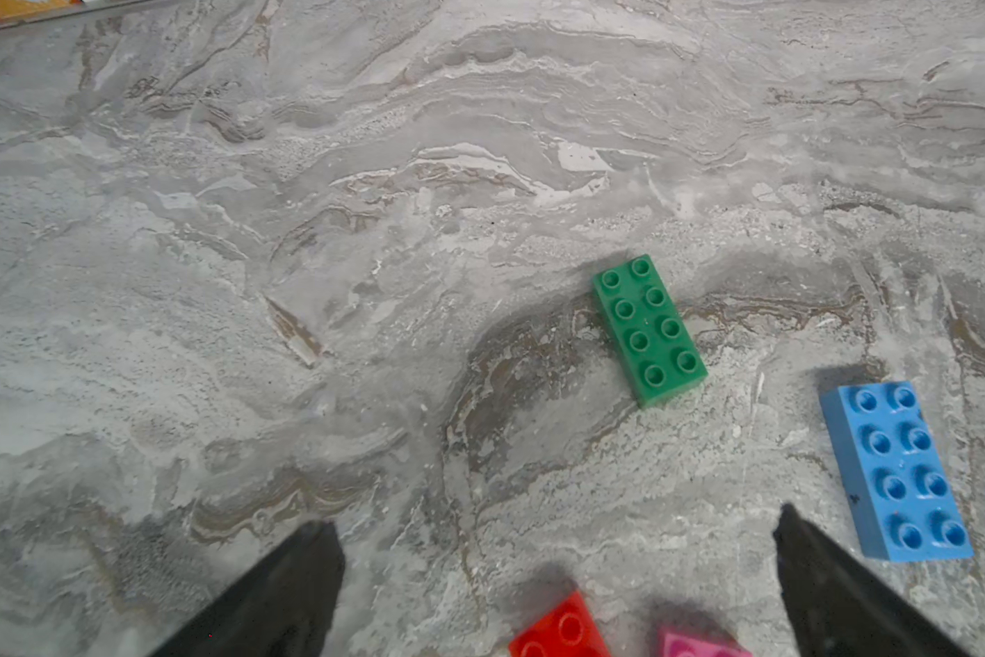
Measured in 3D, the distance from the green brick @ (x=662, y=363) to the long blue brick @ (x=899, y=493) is 103 millimeters.
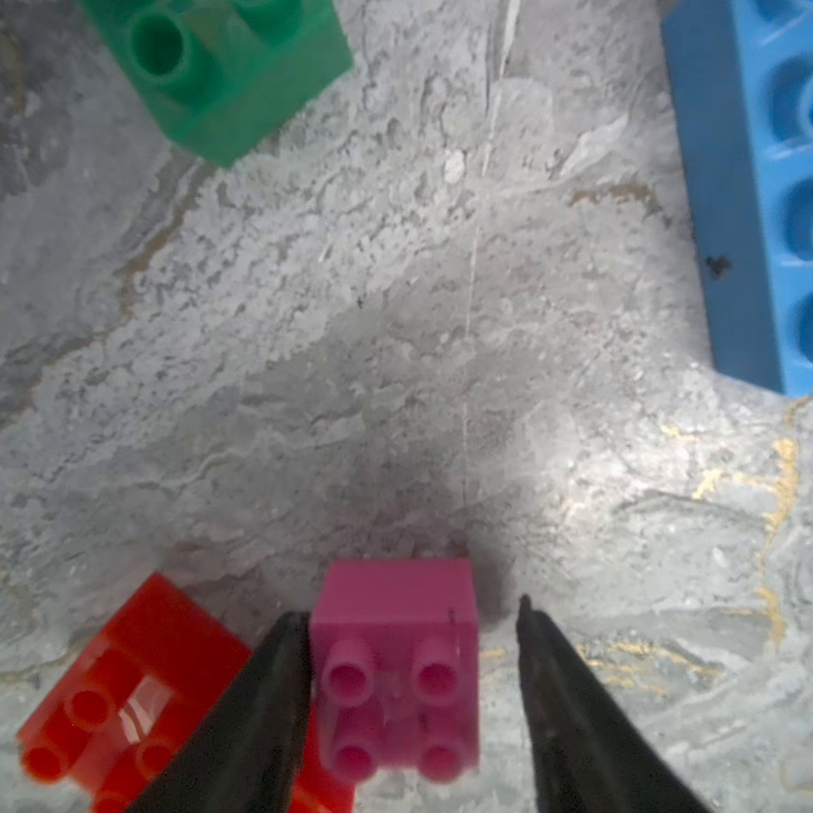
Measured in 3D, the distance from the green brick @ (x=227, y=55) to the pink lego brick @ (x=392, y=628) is 92 millimeters.
